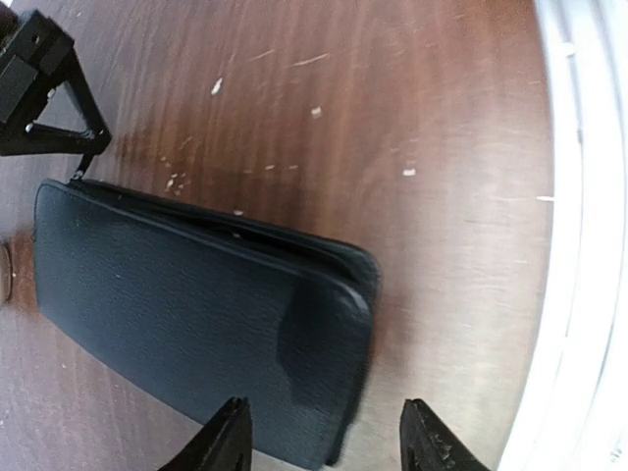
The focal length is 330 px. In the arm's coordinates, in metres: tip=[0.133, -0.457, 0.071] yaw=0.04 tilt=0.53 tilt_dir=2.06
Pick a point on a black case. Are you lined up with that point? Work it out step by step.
Black case: pixel (210, 306)
Going straight down, the gripper lands at: (343, 385)
Gap right in the image ≈ -0.056 m
Gap up in the image ≈ 0.029 m
Image right, in the arm's axes = (cos(yaw), sin(yaw)) = (cos(0.04), sin(0.04)) = (0.999, 0.040)
Image up, in the arm's axes = (-sin(yaw), cos(yaw)) = (-0.040, 0.999)
Move = gap right × image right + gap up × image up = -0.056 × (0.999, 0.040) + 0.029 × (-0.040, 0.999) = (-0.057, 0.027) m
New position = tip + move = (0.133, -0.457) + (-0.057, 0.027) = (0.076, -0.430) m
Distance to move = √((-0.057)² + 0.027²) = 0.063 m
Lined up (within 0.02 m)? 0.063 ≥ 0.02, so no
